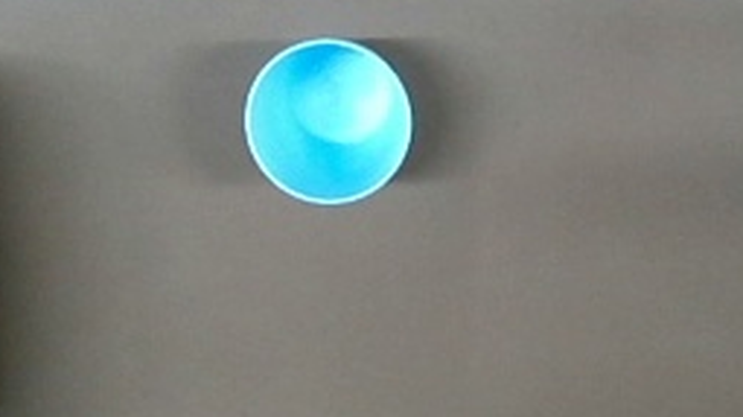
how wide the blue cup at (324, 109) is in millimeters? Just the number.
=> 83
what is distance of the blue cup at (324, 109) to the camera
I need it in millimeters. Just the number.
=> 597
